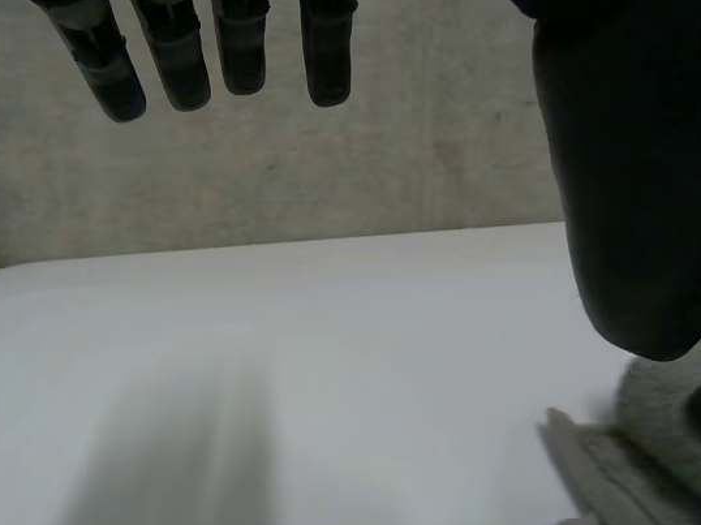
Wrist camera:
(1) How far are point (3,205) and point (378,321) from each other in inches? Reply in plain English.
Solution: Best guess: 19.8 in.
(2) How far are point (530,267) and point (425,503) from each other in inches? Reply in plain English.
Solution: Best guess: 14.2 in.
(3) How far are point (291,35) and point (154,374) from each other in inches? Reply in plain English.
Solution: Best guess: 17.4 in.
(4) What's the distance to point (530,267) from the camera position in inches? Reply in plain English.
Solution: Roughly 21.3 in from the viewpoint.
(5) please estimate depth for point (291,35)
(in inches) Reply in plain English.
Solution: Looks like 24.1 in.
